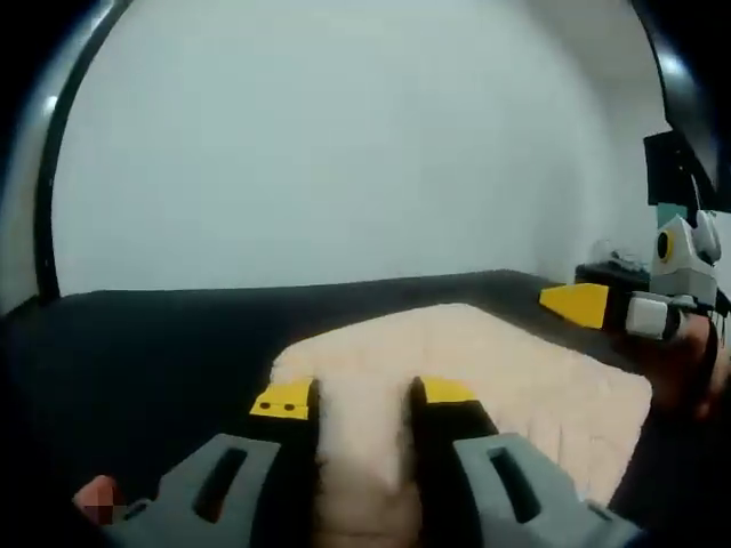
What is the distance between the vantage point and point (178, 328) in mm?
207

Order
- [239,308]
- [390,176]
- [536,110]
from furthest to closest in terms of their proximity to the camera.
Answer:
1. [536,110]
2. [390,176]
3. [239,308]

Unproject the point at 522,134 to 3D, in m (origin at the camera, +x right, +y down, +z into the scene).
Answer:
(0.449, -0.420, 0.517)

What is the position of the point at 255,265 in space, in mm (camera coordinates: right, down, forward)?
(-197, -18, 379)

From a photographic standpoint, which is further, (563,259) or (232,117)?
(563,259)

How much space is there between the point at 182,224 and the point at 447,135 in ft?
1.808

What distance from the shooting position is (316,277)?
429 millimetres

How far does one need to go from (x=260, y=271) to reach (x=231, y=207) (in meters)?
0.122

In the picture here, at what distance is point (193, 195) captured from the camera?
30.2 centimetres

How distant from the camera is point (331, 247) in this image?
1.399 feet

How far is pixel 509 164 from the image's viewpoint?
0.531 m

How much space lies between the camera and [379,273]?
478mm

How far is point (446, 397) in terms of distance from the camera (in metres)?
0.088

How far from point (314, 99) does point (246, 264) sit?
0.315 metres

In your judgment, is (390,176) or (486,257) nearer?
(390,176)

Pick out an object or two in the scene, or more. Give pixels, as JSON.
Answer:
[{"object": "towel", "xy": [503, 365]}, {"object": "black counter", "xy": [149, 343]}]

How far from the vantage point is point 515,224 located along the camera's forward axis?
60.0cm

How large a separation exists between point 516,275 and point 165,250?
2.593 feet
